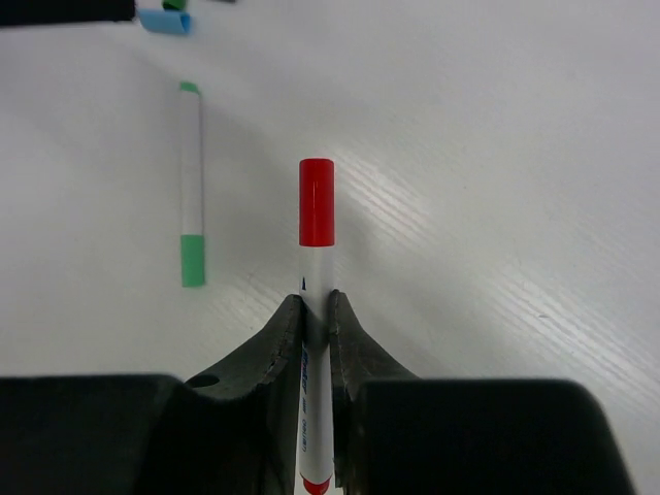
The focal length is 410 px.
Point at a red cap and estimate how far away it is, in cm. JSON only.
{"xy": [317, 201], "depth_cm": 14.0}
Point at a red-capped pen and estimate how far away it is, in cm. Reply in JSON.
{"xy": [312, 401], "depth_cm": 13.9}
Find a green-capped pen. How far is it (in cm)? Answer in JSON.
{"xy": [192, 187], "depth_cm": 23.6}
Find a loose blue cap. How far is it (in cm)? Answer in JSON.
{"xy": [166, 21], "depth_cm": 24.0}
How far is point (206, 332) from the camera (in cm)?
23.2
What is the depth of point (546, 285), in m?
0.199
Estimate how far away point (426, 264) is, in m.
0.210
